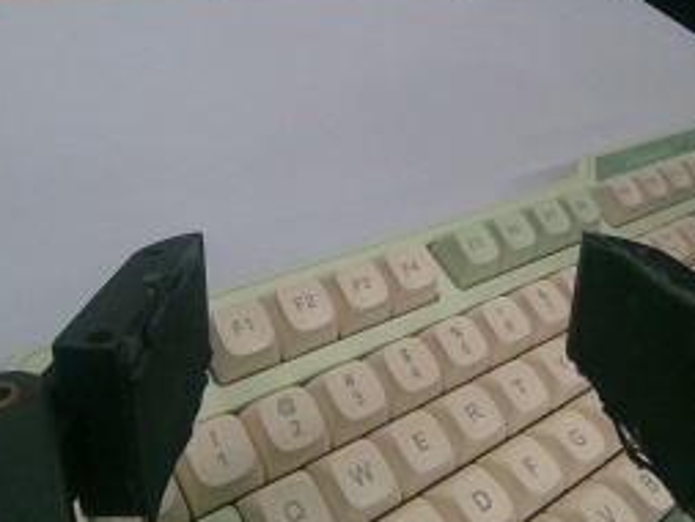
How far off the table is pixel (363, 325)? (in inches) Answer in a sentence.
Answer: It's 1.2 inches up.
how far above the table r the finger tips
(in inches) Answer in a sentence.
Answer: The tips are 3.1 inches up.
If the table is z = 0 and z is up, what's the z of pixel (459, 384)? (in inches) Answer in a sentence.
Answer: It's 1.1 inches up.
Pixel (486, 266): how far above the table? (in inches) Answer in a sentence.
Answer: It's 1.4 inches up.
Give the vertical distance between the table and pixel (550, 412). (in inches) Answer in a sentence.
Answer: It's 1.0 inches up.
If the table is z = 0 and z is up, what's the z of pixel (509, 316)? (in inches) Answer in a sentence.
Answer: Its height is 1.4 inches.
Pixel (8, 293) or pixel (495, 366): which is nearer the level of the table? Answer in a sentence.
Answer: Pixel (8, 293) is lower.
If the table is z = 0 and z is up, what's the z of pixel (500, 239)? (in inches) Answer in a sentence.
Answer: It's 1.5 inches up.
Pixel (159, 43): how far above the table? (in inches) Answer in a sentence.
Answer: Its height is 0.0 inches.
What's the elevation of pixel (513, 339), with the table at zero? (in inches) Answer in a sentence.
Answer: Its height is 1.3 inches.
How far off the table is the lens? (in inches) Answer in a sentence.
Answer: The camera is at 6.3 inches.
